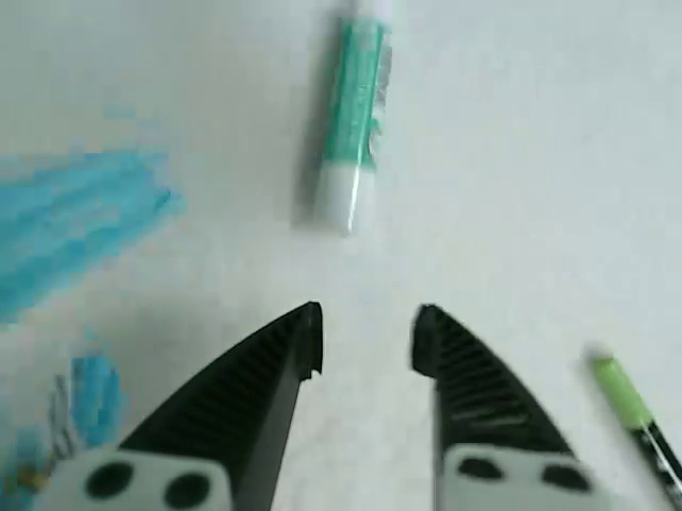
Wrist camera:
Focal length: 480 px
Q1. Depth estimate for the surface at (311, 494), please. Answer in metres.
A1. 0.186 m.

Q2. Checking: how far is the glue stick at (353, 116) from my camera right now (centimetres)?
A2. About 18.7 cm.

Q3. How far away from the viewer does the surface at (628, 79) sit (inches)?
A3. Approximately 7.8 in.

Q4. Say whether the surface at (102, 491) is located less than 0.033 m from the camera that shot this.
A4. no

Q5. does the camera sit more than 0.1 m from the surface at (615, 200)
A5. yes

